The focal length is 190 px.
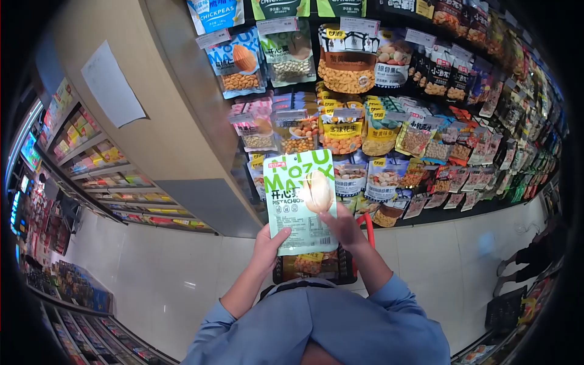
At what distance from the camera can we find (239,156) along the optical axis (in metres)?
0.92

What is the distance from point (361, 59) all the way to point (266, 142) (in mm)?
522

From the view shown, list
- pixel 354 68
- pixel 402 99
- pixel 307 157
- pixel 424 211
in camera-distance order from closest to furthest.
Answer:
pixel 307 157, pixel 354 68, pixel 402 99, pixel 424 211

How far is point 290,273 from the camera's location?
1098 mm

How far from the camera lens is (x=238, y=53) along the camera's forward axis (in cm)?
47.4

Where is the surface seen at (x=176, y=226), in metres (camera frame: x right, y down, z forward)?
(-1.048, 0.428, 1.435)

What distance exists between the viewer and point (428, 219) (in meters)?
1.25

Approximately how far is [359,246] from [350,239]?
0.03 m

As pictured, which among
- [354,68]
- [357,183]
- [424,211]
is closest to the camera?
[354,68]

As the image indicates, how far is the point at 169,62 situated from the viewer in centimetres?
31.7

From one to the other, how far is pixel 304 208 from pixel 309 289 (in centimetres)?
20.8

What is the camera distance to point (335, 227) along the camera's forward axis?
392 mm

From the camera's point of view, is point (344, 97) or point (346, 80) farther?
point (344, 97)

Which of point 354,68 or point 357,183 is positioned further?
point 357,183

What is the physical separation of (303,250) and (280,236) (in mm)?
69

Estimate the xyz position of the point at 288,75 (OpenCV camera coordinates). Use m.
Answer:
(-0.011, -0.375, 0.599)

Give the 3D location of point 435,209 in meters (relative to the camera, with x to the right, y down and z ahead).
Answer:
(1.221, 0.259, 1.206)

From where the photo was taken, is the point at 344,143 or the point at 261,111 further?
the point at 344,143

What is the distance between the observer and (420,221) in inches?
50.46

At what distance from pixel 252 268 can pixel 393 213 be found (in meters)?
1.10

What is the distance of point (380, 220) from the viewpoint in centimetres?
125.8

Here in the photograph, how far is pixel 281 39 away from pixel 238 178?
70.7 centimetres

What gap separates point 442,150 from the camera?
66.1cm
